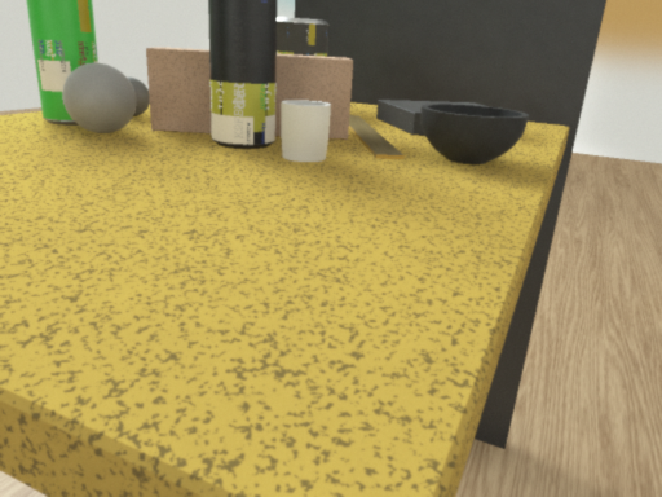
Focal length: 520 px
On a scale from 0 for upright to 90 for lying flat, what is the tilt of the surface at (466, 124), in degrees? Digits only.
6
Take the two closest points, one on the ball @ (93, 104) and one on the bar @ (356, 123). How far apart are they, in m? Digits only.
0.202
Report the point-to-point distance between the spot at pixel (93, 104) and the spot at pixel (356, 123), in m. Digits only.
0.269
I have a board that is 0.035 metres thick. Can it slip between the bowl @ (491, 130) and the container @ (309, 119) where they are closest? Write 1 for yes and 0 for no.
1
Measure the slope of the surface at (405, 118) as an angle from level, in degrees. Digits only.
89
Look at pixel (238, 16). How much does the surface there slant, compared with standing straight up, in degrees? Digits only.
0
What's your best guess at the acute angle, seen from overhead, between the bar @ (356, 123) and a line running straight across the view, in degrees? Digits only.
84
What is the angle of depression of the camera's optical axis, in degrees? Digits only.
22
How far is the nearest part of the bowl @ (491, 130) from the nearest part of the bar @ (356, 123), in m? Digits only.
0.023
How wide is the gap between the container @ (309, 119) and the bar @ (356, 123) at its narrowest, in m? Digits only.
0.041
